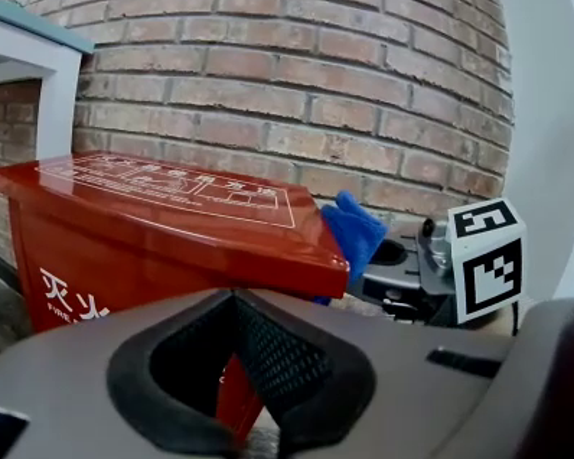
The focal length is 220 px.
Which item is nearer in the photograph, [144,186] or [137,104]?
[144,186]

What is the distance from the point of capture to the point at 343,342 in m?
0.072

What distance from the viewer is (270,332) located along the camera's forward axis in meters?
0.088

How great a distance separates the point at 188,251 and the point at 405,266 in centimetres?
19.5

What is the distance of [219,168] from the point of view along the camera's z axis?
1.135 feet

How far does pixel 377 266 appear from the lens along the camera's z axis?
8.40 inches

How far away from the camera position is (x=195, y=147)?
32.9cm

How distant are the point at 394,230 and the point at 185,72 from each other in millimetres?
478

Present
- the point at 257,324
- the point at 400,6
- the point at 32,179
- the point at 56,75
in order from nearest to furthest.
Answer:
the point at 257,324 < the point at 32,179 < the point at 56,75 < the point at 400,6

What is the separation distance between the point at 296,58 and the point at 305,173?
0.645 ft

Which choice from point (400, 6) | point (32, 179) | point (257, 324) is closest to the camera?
point (257, 324)

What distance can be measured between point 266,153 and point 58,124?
0.404 metres

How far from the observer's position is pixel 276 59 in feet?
0.957

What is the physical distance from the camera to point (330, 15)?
0.272m

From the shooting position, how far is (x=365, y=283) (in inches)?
8.13

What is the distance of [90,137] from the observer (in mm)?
294

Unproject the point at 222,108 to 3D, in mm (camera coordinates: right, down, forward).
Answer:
(-101, -199, 313)

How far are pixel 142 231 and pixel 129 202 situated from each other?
37 mm

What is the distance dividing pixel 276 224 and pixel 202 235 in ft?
0.205

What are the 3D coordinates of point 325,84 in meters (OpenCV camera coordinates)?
(0.073, -0.233, 0.314)

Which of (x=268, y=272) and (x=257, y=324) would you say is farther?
(x=268, y=272)

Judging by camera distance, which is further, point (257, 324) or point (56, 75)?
point (56, 75)

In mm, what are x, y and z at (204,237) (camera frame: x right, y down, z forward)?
(-52, 6, 134)
